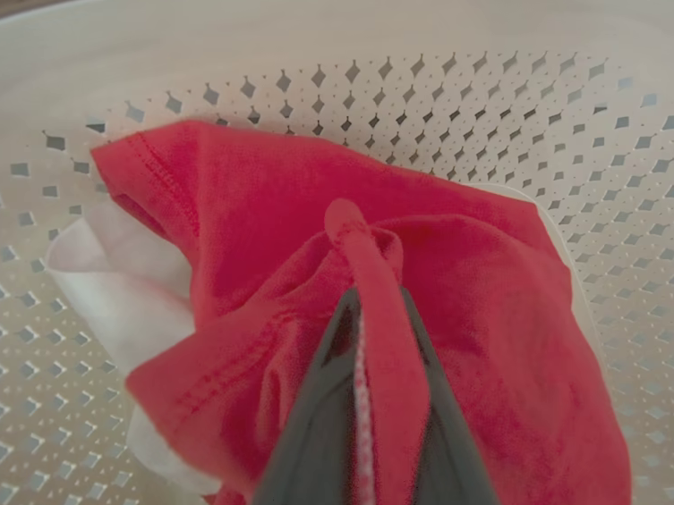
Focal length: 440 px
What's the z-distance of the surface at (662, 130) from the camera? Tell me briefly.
Roughly 13 cm from the viewpoint.
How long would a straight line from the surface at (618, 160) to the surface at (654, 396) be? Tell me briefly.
Looks like 9 cm.
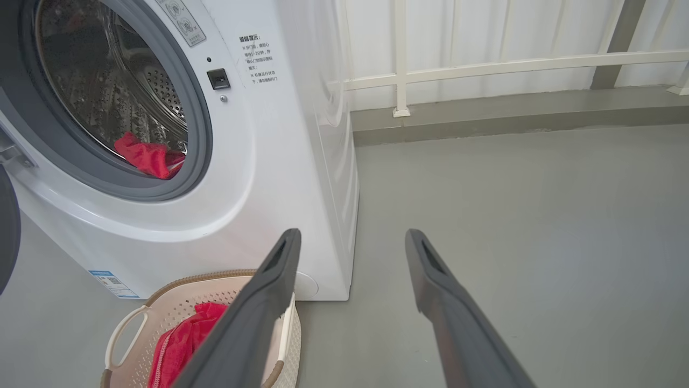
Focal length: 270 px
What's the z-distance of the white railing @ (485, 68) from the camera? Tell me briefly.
Roughly 97 cm from the viewpoint.
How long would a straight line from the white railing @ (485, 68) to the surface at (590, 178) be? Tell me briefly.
Looks like 53 cm.
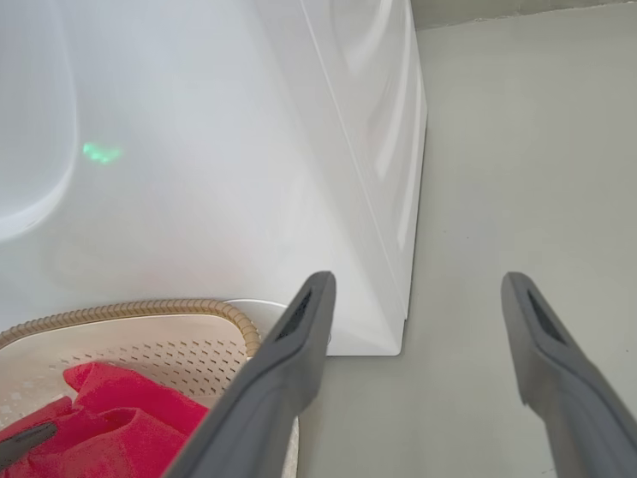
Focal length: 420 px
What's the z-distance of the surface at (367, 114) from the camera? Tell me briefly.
Roughly 30 cm from the viewpoint.
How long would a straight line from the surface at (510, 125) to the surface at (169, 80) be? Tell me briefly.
Looks like 48 cm.
